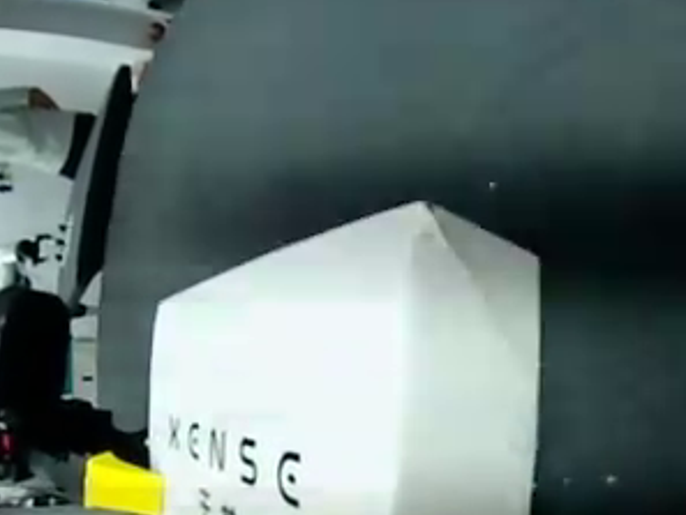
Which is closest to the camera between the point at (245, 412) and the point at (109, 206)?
the point at (245, 412)
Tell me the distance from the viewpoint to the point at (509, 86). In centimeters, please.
14.1 cm
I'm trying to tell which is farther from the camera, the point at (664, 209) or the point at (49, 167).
the point at (49, 167)
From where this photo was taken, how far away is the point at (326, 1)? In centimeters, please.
25.6 cm
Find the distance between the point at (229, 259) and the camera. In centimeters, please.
28.4 cm
